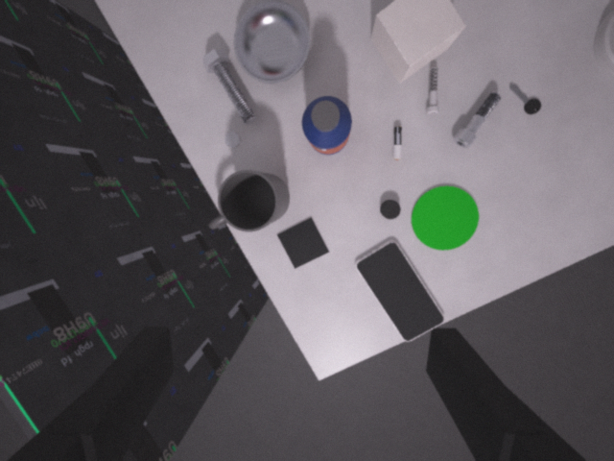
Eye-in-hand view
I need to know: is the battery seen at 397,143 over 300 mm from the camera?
yes
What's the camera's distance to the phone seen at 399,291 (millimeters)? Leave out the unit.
459
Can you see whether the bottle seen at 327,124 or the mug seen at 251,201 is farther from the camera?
mug
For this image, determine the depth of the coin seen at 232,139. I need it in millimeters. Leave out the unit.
457
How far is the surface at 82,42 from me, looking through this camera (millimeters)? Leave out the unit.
973
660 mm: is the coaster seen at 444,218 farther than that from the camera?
no
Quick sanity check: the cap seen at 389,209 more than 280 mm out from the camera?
yes
